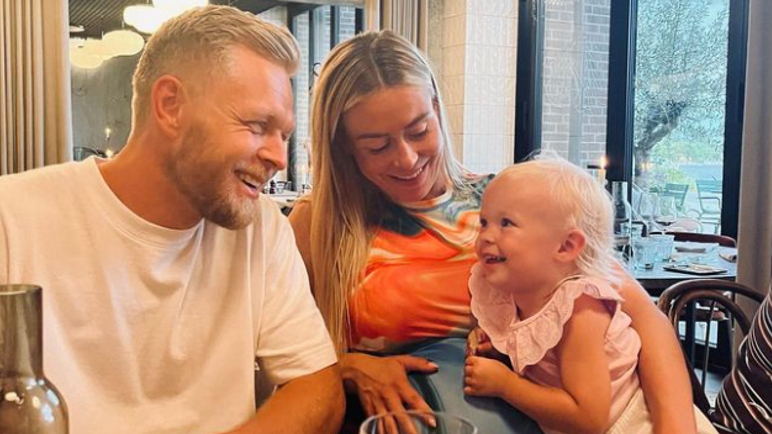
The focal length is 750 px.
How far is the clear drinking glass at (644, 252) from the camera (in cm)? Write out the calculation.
Endpoints: (649, 235), (649, 269)
Physical size ≈ 13.9 cm
Apparent size = 269 − 235 = 34 px
Distance from the camera = focal length × physical size ÷ apparent size = 750 × 13.9 ÷ 34 = 306.6 cm
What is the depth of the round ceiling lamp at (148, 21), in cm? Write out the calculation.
Endpoints: (122, 17), (168, 17)
Physical size ≈ 33.1 cm
Apparent size = 168 − 122 = 46 px
Distance from the camera = focal length × physical size ÷ apparent size = 750 × 33.1 ÷ 46 = 539.7 cm
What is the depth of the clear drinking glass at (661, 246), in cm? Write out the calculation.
Endpoints: (661, 234), (661, 261)
Physical size ≈ 11.5 cm
Apparent size = 261 − 234 = 27 px
Distance from the camera = focal length × physical size ÷ apparent size = 750 × 11.5 ÷ 27 = 319.4 cm
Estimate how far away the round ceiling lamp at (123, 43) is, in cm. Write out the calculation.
Endpoints: (102, 42), (144, 39)
Physical size ≈ 34.3 cm
Apparent size = √((144 − 102)² + (42 − 39)²) = 42 px
Distance from the camera = focal length × physical size ÷ apparent size = 750 × 34.3 ÷ 42 = 612.5 cm
